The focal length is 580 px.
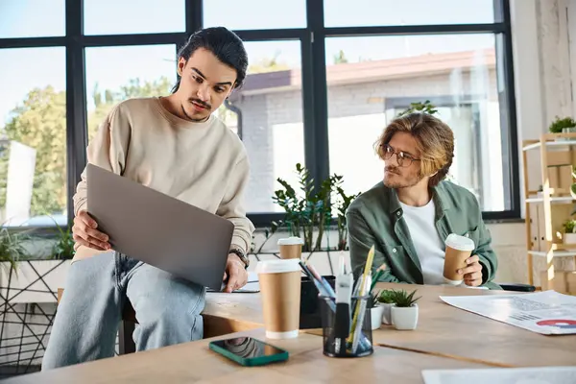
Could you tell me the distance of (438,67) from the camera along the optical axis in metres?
4.54

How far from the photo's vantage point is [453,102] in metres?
4.51

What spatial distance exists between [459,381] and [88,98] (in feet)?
13.5

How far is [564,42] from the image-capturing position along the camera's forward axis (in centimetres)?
441

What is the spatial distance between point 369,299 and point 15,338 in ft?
12.3

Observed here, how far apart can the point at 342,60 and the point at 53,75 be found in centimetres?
218

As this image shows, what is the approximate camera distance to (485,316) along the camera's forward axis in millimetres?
1166

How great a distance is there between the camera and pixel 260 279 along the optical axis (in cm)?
101

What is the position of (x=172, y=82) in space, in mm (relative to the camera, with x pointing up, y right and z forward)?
(831, -874, 4414)

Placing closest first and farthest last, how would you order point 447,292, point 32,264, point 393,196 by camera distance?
point 447,292 → point 393,196 → point 32,264

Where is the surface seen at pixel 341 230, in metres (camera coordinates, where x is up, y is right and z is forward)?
(-0.27, 0.37, 4.00)

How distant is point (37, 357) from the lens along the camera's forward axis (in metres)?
3.94

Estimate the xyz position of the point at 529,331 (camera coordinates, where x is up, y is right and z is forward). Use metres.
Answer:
(-0.24, 0.42, 1.02)

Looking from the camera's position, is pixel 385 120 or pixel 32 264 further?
pixel 385 120

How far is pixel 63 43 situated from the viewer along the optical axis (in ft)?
14.2

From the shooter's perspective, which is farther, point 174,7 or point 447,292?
point 174,7

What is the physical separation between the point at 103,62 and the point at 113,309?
3.31 metres

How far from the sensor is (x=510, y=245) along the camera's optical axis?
4.26m

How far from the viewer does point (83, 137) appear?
169 inches

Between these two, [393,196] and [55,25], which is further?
[55,25]

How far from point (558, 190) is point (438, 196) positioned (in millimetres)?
2162

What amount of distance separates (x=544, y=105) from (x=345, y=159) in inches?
60.8

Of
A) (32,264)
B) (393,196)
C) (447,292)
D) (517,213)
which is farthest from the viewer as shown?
(517,213)
